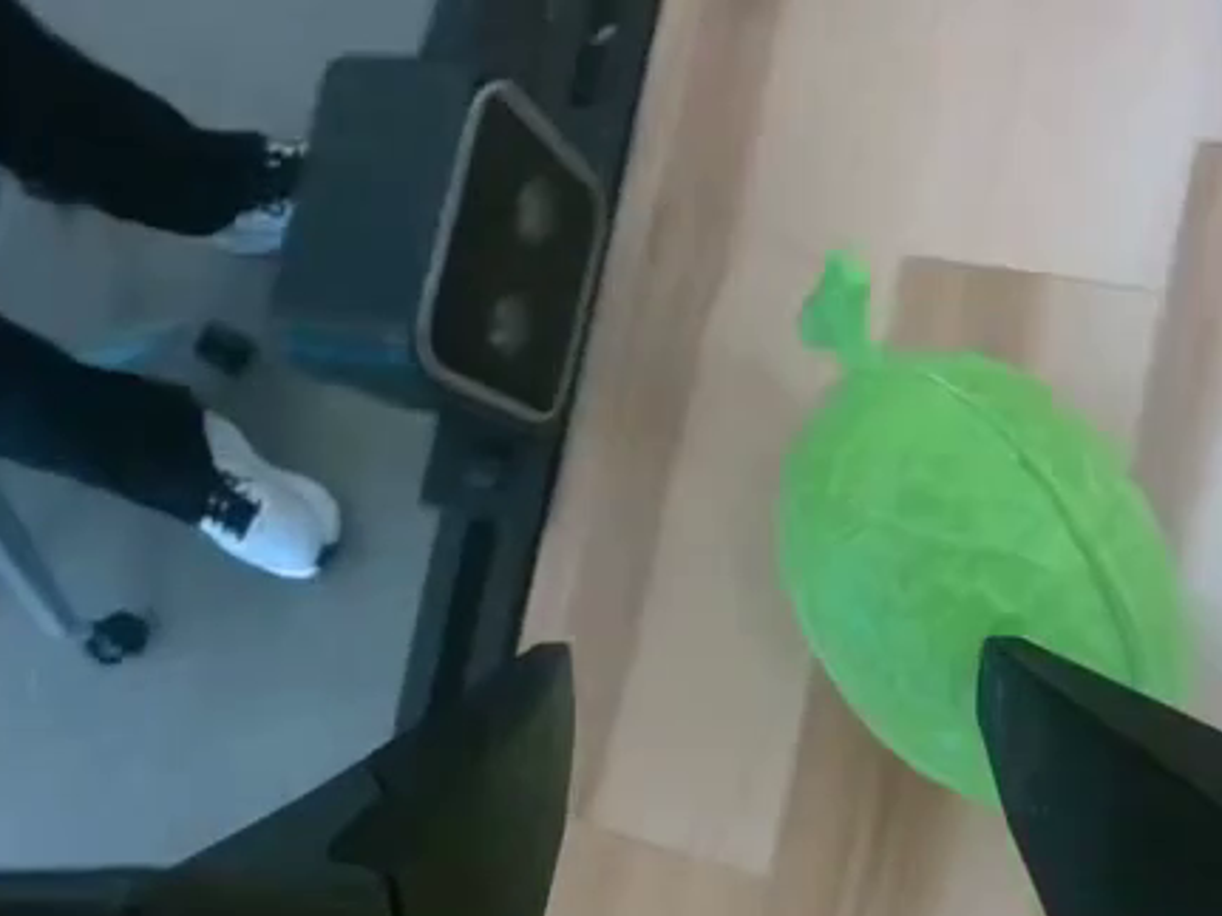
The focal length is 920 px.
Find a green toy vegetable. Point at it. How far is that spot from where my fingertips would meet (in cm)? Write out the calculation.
Where the fingertips would meet: at (781, 672), depth ≈ 10.9 cm
Green toy vegetable: at (988, 554), depth ≈ 11.2 cm
Forward = object depth - fingertip depth = 11.2 - 10.9 = 0.3 cm
Right of the fingertips ≈ 2.5 cm
Down from the fingertips ≈ -1.4 cm
Total distance = √(forward² + right² + down²) = √(0.3² + 2.5² + (-1.4)²) = 2.9 cm
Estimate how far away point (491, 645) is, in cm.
17.1
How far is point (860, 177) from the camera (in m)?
0.164
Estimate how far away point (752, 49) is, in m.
0.170
